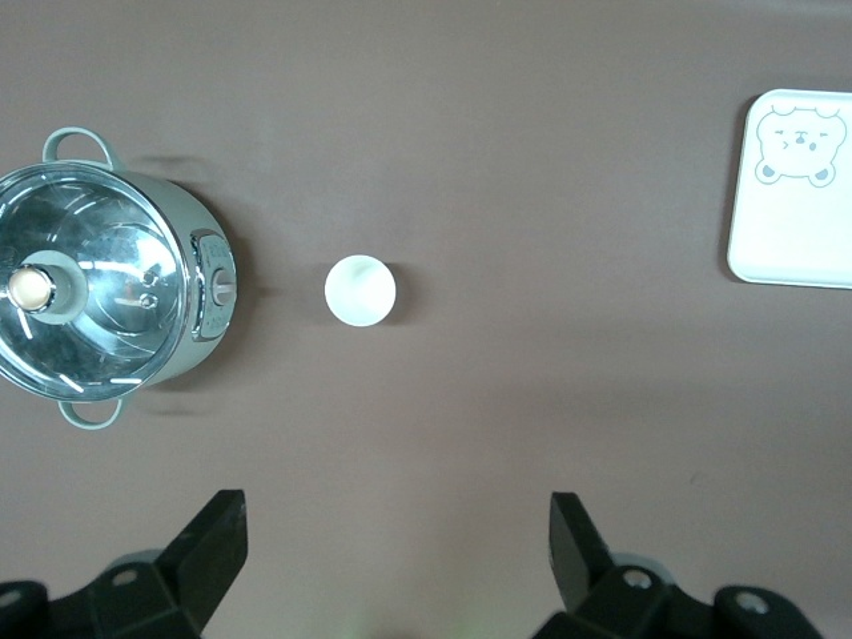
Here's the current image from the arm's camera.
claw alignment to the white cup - Left 6.7cm, then up 7.3cm
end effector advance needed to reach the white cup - 40.5cm
